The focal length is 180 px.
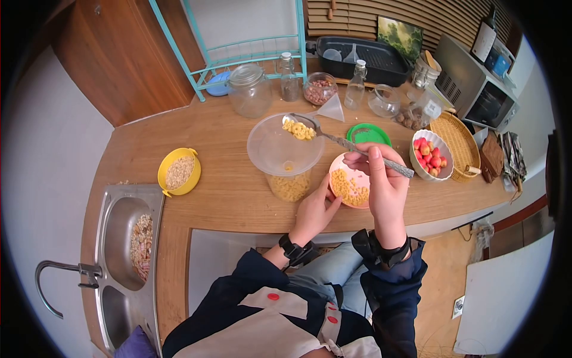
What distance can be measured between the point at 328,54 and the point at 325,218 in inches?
19.43

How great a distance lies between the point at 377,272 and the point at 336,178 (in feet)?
0.781

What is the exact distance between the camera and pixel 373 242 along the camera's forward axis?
0.832 feet

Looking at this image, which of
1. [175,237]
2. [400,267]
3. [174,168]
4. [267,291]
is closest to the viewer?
[400,267]

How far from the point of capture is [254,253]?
0.380 metres

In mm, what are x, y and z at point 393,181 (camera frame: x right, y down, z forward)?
(132, 6, 188)

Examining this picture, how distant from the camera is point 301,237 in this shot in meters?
0.346

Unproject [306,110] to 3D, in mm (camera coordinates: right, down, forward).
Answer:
(79, -204, 537)

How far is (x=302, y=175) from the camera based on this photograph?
1.335 ft

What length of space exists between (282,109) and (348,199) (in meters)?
0.344

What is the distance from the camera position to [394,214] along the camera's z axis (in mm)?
190

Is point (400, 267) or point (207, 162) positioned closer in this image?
point (400, 267)

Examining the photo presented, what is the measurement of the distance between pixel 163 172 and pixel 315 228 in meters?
0.417

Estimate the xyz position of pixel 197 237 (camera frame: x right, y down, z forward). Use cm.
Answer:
(-27.9, 20.2, 53.9)

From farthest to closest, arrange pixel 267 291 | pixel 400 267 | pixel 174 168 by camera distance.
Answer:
pixel 174 168 → pixel 267 291 → pixel 400 267

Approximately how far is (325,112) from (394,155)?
14.13 inches

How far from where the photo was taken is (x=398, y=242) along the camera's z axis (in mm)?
210

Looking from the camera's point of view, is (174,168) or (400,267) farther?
(174,168)

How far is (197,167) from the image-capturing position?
17.05 inches

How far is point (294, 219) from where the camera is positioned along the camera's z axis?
0.402 m

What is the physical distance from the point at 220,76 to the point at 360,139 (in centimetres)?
50.8

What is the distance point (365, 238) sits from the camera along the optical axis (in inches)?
9.87

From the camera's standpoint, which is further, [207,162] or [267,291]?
[207,162]
